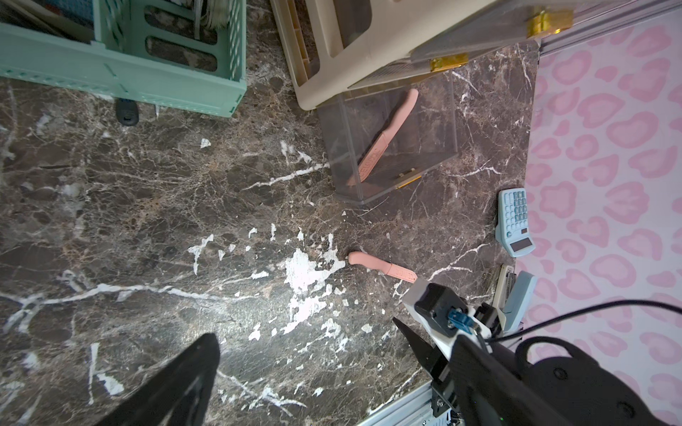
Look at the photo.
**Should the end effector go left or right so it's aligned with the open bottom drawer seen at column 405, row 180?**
right

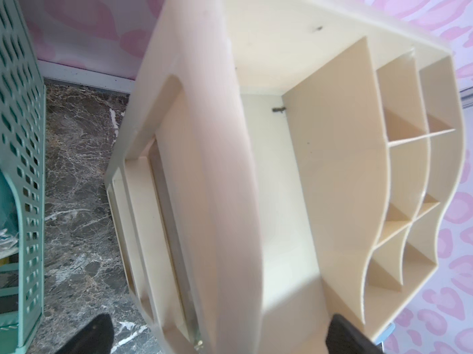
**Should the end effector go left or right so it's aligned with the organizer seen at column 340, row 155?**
right

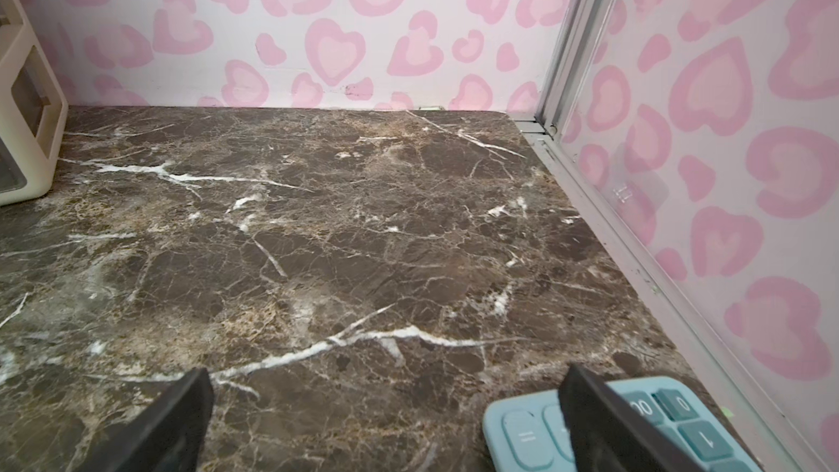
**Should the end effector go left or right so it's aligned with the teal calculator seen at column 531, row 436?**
right

